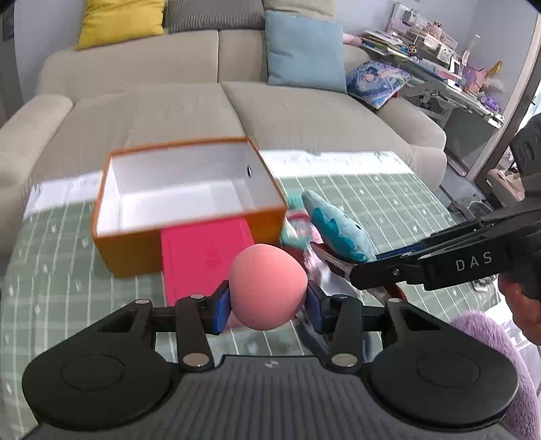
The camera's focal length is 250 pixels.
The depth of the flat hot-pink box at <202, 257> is 29.0 centimetres.
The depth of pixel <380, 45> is 112.1 centimetres.
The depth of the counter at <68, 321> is 28.6 centimetres.
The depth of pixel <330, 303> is 10.7 centimetres.
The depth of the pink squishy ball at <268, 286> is 12.3 centimetres.
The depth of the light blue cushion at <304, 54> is 98.0 centimetres.
